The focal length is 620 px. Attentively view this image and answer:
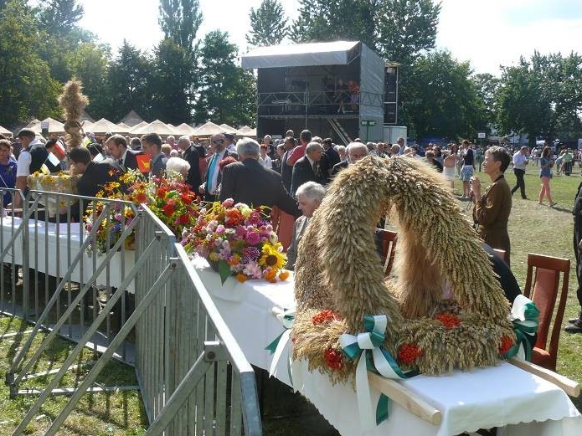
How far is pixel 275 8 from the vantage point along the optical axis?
69317 mm

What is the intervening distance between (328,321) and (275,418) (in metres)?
1.67

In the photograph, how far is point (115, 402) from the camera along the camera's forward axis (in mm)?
4825

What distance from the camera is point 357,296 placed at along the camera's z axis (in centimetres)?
302

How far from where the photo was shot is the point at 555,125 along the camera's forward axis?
262ft

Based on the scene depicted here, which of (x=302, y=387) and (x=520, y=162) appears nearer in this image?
(x=302, y=387)

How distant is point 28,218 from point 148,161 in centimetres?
255

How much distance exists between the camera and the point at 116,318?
6.57 metres

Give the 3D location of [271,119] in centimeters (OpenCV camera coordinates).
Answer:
(-97, -496, 3104)

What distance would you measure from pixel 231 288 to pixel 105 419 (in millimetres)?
1312

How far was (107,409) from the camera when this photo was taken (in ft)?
15.4

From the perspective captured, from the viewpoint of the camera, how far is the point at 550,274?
169 inches

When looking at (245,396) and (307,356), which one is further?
(307,356)

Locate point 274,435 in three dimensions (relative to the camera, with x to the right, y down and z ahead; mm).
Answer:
(-116, 1507, 4312)

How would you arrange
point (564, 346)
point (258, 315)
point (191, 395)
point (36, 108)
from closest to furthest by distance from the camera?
point (191, 395), point (258, 315), point (564, 346), point (36, 108)

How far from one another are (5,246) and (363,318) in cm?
546

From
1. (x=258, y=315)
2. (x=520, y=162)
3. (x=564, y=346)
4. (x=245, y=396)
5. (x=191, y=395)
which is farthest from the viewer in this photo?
(x=520, y=162)

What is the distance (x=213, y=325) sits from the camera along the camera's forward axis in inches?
81.1

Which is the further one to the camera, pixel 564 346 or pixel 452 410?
pixel 564 346

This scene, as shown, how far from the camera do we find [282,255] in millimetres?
4805

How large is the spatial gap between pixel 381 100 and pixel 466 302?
30.5 meters

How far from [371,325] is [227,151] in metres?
8.77

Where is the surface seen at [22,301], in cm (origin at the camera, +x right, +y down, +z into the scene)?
(-329, 102, 757)
